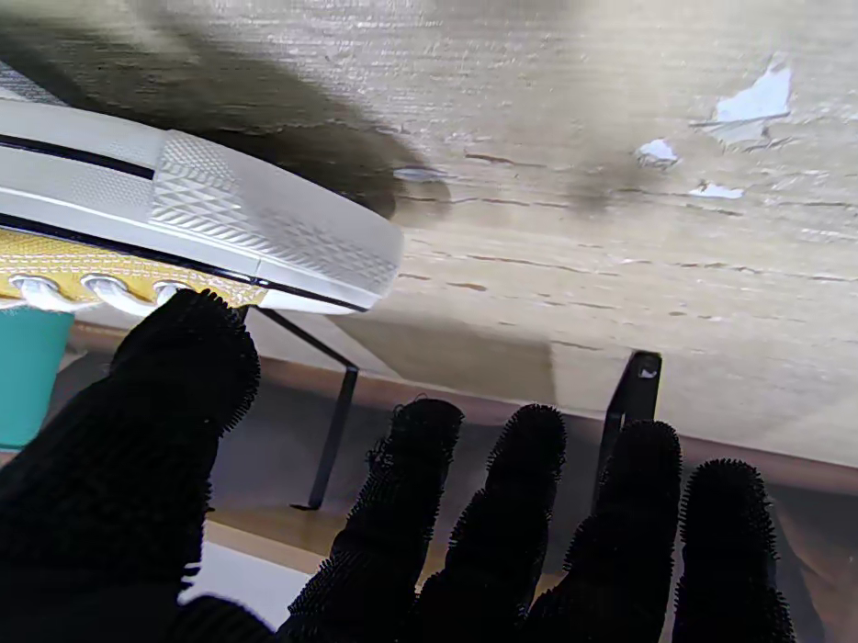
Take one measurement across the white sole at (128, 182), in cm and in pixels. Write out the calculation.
Actual size: about 3.2 cm
Endpoints: (112, 248), (143, 125)
Size in pixels = sqrt((143 - 112)^2 + (248 - 125)^2) = 127 px
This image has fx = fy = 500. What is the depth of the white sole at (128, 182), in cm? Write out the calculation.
Depth = focal length * actual size / size in pixels = 500 * 3.2 / 127 = 12.6 cm
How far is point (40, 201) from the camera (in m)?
0.12
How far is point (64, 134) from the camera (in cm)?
12.1
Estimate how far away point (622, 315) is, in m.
0.23
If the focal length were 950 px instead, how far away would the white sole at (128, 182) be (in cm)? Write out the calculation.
Depth = focal length * actual size / size in pixels = 950 * 3.2 / 127 = 23.9 cm
